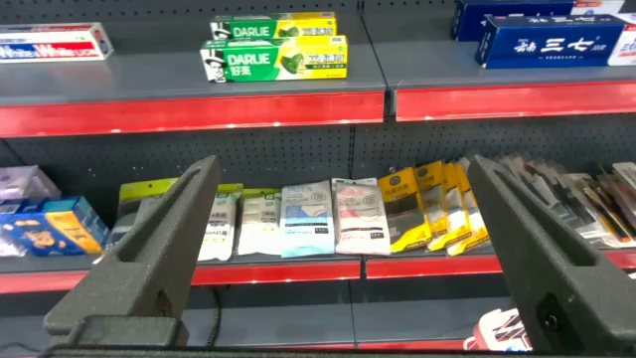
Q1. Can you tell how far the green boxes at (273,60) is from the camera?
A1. Depth: 42.1 centimetres.

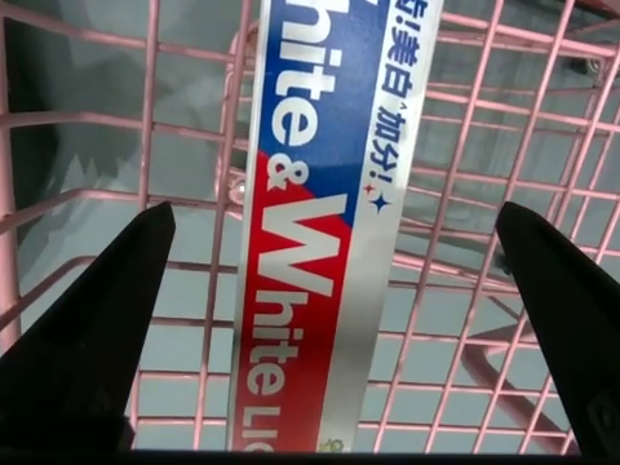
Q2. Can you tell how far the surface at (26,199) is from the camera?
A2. Depth: 62.6 centimetres.

